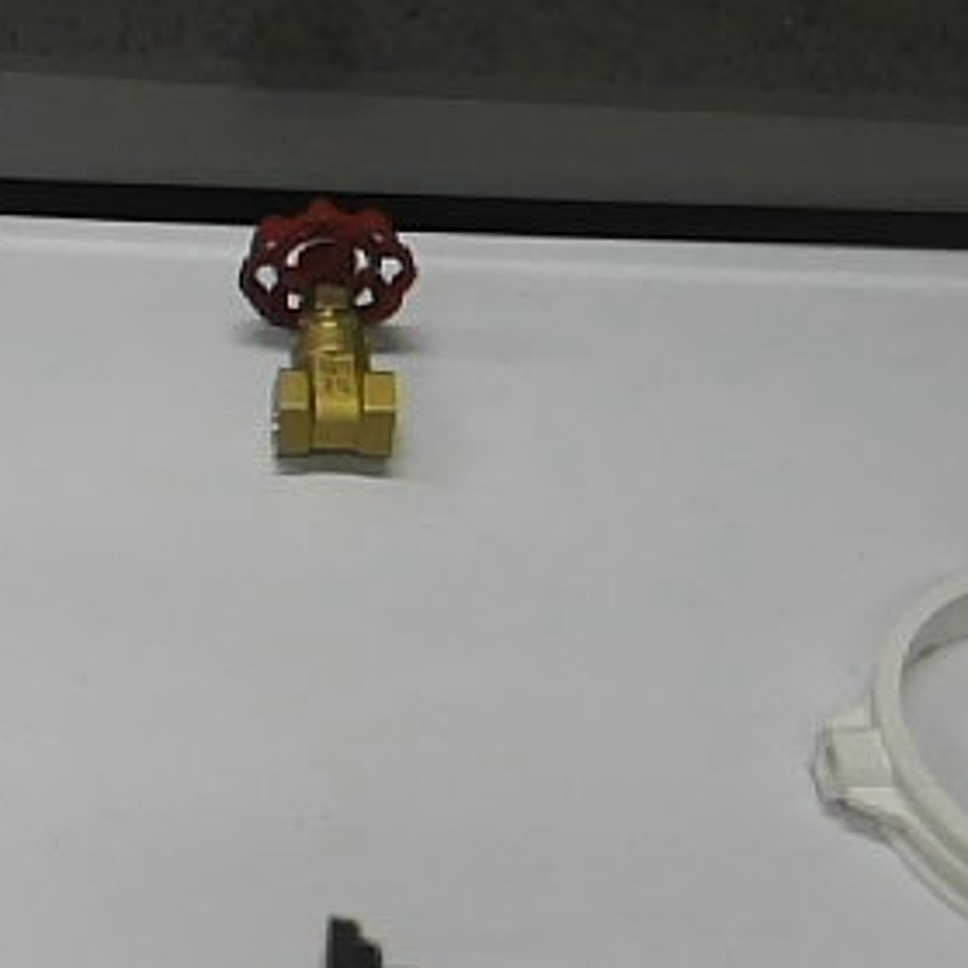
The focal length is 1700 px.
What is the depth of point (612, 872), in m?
0.398
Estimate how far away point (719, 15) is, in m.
0.521
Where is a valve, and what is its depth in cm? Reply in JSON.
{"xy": [327, 272], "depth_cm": 50.6}
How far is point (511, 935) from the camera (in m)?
0.384
